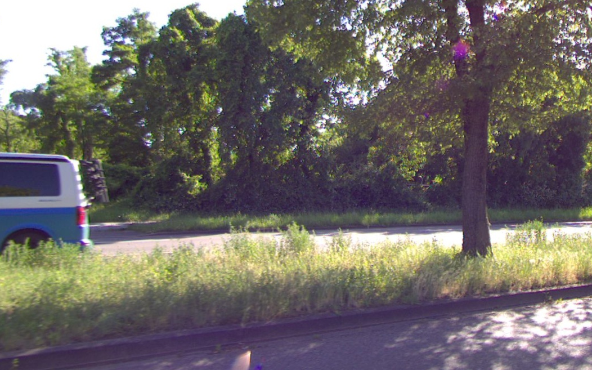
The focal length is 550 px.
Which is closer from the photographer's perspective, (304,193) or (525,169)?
(304,193)

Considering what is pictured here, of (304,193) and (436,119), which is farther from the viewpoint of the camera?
(304,193)

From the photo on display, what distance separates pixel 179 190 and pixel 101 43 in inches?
555

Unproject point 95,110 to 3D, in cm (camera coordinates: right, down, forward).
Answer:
(-1275, -466, 3805)

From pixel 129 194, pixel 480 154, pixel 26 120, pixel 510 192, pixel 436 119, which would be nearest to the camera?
pixel 480 154

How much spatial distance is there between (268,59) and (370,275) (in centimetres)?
2386

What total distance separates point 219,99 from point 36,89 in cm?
3381

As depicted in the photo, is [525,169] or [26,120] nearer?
[525,169]

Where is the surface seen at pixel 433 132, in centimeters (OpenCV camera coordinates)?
(228, -84, 894)

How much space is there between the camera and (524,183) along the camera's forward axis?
36523 mm

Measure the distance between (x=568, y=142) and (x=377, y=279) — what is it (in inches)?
1527

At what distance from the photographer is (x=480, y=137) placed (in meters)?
8.17

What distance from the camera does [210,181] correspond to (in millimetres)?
29885

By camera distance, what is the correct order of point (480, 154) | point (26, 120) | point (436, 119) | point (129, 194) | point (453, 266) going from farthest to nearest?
point (26, 120), point (129, 194), point (436, 119), point (480, 154), point (453, 266)

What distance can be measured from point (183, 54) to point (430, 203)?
617 inches

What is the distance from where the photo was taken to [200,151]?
30356 millimetres

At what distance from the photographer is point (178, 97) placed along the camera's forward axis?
28.3 metres

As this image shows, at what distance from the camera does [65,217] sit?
10163 millimetres

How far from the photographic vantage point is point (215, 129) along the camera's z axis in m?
28.7

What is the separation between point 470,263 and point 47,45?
196 ft

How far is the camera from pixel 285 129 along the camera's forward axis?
29595 millimetres

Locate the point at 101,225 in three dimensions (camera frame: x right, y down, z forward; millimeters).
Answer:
(-3374, 685, 10377)

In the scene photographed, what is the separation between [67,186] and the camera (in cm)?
1024
